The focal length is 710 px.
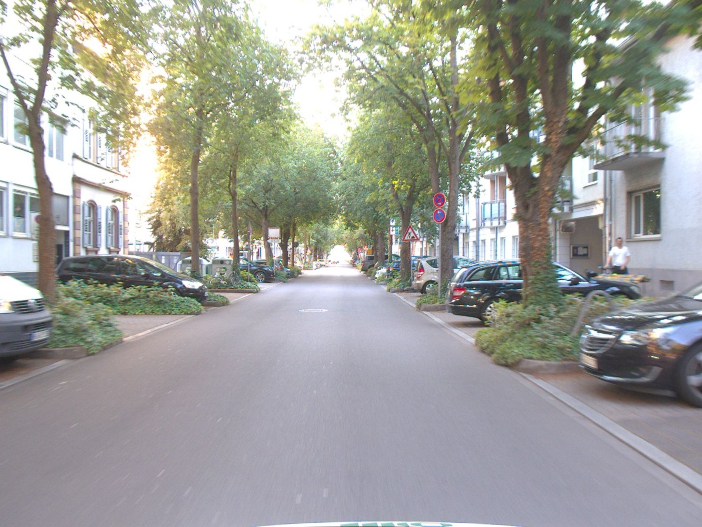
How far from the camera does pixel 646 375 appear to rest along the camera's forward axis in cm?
728

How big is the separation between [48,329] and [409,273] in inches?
988

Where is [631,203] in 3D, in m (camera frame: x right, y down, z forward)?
(8.96, -1.85, 22.55)

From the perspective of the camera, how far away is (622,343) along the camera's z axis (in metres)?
7.53

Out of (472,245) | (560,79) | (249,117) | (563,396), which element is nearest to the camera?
(563,396)

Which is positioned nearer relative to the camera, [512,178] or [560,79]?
[560,79]

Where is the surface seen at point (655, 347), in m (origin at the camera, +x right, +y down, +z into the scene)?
(3.07, 0.81, 7.12)

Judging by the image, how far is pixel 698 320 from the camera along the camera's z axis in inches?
283

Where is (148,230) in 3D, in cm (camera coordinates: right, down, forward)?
(-2015, -314, 7088)

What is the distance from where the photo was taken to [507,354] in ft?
33.9

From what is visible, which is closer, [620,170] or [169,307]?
[169,307]

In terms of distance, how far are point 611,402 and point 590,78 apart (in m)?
4.53

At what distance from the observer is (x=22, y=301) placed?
9623 mm

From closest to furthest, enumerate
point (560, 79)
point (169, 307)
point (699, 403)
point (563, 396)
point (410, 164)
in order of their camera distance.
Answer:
point (699, 403) < point (563, 396) < point (560, 79) < point (169, 307) < point (410, 164)

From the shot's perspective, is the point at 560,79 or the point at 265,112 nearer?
the point at 560,79

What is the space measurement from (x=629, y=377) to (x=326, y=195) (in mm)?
44568

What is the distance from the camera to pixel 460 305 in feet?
53.1

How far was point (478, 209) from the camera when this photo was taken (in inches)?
1842

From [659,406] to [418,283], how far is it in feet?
72.0

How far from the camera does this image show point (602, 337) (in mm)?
7792

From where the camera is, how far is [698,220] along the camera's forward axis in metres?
18.1

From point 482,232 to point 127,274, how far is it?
2875cm

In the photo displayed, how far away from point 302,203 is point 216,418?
2100 inches
